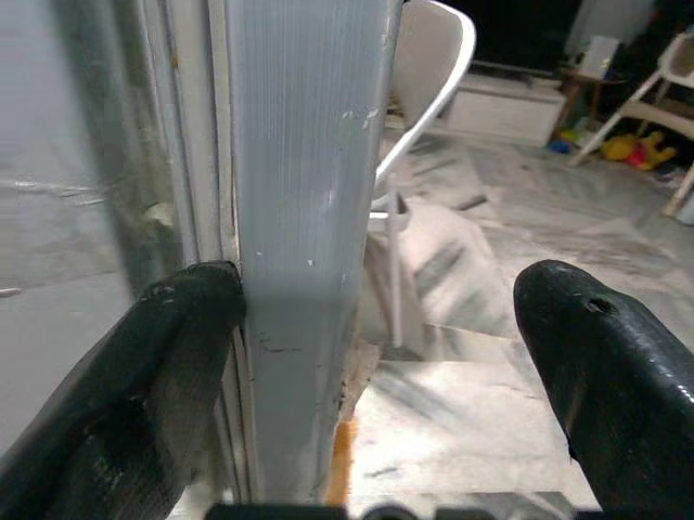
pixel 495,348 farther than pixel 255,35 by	108 cm.
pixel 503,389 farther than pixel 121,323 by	98 cm.
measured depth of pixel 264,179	8 cm.
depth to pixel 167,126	8 cm.
